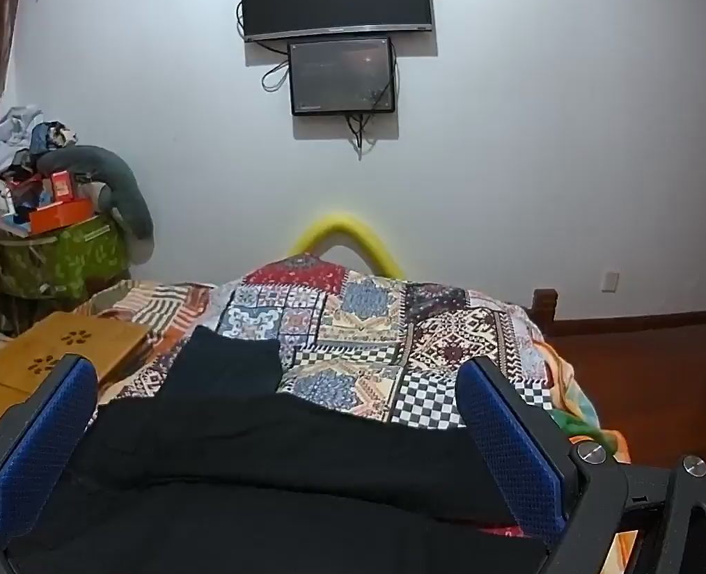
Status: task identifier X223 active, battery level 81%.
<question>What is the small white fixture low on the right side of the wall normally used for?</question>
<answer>Supplying electrical power</answer>
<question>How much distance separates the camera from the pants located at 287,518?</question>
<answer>1.3 ft.</answer>
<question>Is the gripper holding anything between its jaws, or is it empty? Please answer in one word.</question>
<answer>Empty</answer>
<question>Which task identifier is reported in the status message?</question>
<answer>The reported task identifier is X223.</answer>
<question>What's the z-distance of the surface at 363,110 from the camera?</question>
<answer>4.9 ft.</answer>
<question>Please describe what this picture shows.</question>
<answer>The picture shows a bedroom in which black clothing lies on a bed with a colourful patchwork-patterned cover, with dark screens on the wall behind it and blue-padded gripper jaws in the foreground.</answer>
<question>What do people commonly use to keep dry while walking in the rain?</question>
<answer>An umbrella or raincoat</answer>
